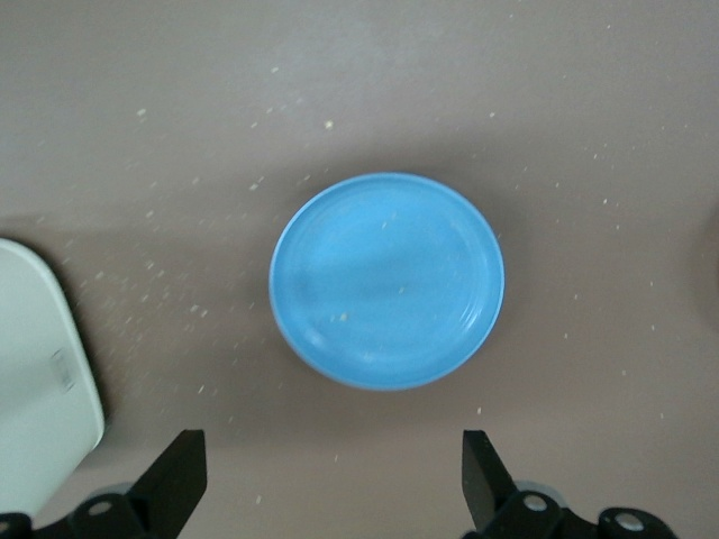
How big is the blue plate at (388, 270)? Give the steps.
Real span ≈ 20.0 cm
Opposite edges: (270, 281), (503, 281)
Apparent span = 503 − 270 = 233 px
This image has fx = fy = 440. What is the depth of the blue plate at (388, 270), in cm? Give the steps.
Depth = focal length × real span ÷ apparent span = 440 × 20.0 ÷ 233 = 37.8 cm
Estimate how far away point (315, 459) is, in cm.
46.9
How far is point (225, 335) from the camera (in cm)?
41.5
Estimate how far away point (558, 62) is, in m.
0.333
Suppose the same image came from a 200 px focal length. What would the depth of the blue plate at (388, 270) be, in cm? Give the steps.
Depth = focal length × real span ÷ apparent span = 200 × 20.0 ÷ 233 = 17.2 cm
